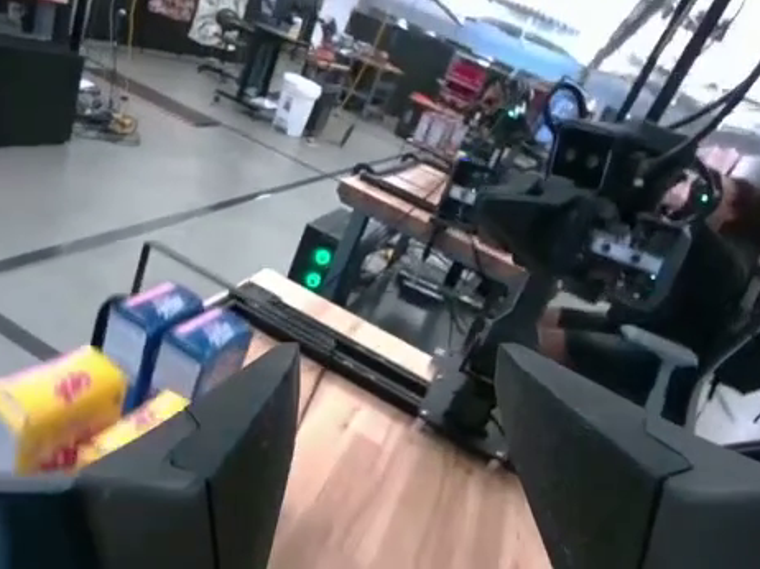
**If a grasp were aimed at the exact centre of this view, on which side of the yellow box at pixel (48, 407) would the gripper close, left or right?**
Right.

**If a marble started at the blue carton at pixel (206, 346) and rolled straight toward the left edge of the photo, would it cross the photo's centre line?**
No.

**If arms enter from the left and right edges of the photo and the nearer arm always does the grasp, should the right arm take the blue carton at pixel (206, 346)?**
No.

